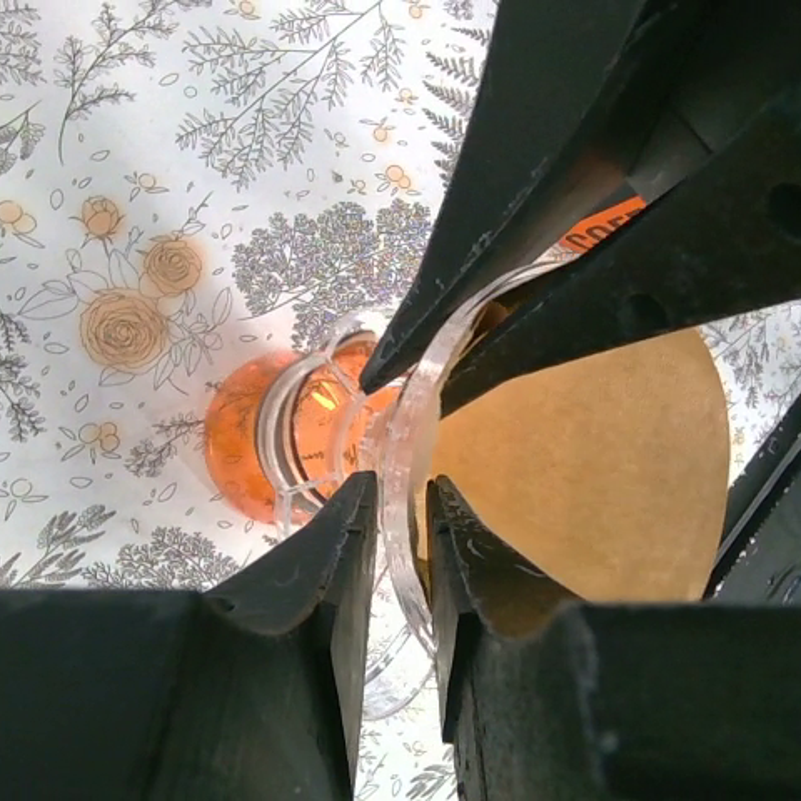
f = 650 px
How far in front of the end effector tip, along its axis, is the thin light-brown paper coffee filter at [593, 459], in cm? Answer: 2.0 cm
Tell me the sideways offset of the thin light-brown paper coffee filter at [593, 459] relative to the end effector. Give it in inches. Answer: right: 2.0 in
